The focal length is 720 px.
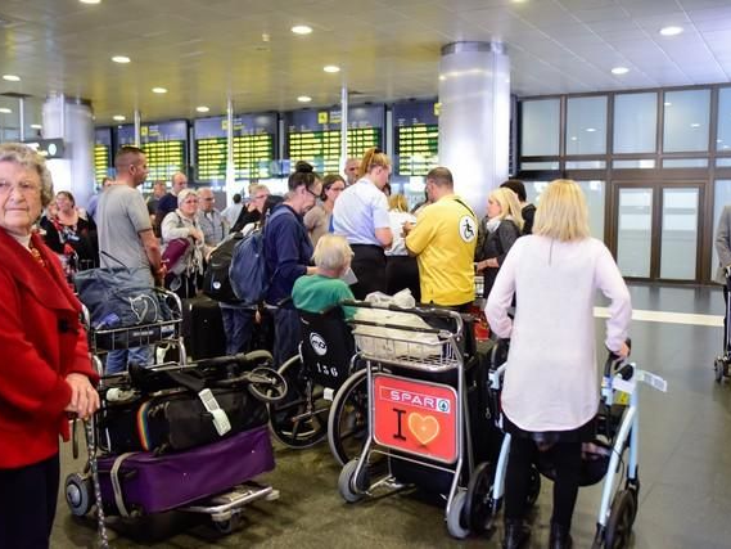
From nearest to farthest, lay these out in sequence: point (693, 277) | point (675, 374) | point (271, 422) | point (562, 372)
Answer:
point (562, 372), point (271, 422), point (675, 374), point (693, 277)

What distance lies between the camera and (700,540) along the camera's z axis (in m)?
2.95

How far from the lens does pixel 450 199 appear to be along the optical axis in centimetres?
434

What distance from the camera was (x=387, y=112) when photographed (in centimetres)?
1308

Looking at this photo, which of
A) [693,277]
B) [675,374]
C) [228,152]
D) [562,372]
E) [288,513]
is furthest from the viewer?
[228,152]

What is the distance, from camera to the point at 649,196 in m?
12.2

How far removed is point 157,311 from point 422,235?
1.60m

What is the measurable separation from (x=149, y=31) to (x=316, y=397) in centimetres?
541

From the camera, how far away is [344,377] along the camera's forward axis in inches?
142

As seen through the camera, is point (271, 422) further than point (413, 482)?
Yes

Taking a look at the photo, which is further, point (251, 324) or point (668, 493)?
point (251, 324)

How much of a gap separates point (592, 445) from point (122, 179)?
3.18 meters

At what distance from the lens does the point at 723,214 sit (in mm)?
5712

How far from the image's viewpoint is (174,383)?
293 cm

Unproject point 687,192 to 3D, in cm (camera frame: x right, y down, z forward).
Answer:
(538, -137, 1188)

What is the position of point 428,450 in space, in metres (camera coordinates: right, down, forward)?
(0.27, 0.76, 3.10)

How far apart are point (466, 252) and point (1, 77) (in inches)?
355

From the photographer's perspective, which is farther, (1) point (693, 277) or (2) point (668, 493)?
(1) point (693, 277)

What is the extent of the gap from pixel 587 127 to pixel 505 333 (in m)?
10.6

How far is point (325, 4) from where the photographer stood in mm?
6865

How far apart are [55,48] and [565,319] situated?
8.06m

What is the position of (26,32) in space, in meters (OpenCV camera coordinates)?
(-3.72, -2.65, 7.91)

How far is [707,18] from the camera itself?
741cm
